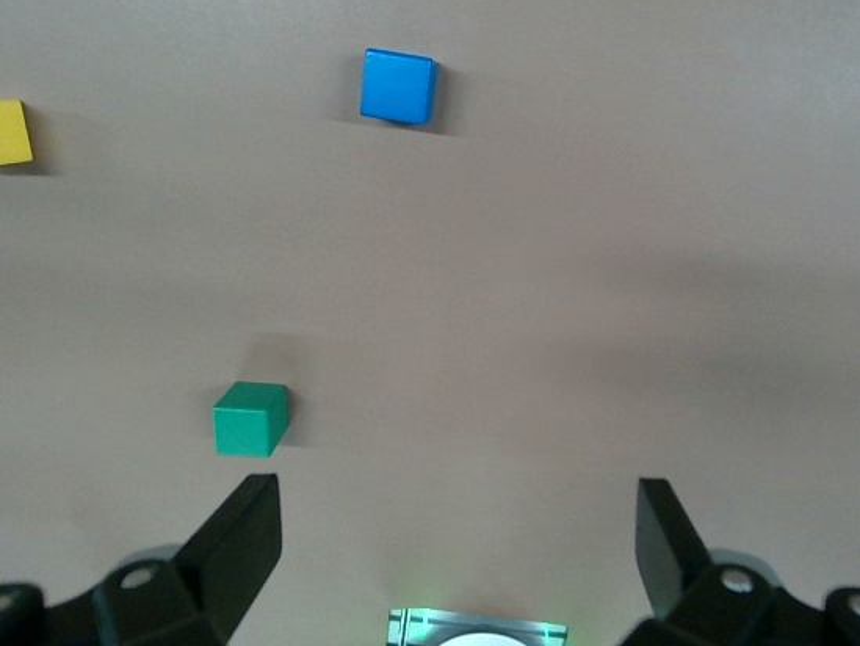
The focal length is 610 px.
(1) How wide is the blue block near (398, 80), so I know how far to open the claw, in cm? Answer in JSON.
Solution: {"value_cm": 5.5}
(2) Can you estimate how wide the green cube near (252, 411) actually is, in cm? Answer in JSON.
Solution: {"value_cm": 6.5}
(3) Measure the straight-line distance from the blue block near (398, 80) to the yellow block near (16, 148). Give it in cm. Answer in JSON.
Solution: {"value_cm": 32.9}
